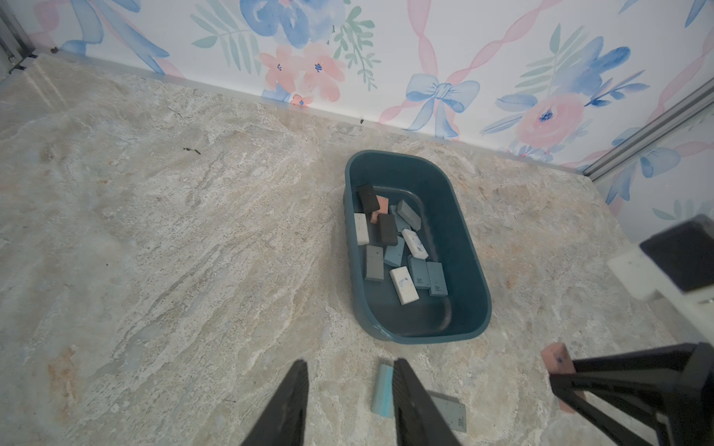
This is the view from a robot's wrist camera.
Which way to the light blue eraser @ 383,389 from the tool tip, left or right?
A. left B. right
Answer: B
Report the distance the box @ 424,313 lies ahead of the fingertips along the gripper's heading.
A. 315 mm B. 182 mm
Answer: B
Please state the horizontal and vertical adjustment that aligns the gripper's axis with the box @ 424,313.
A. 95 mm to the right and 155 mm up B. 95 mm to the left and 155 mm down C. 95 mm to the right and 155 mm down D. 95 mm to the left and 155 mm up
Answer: C
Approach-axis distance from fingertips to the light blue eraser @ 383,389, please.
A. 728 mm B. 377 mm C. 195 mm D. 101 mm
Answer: D
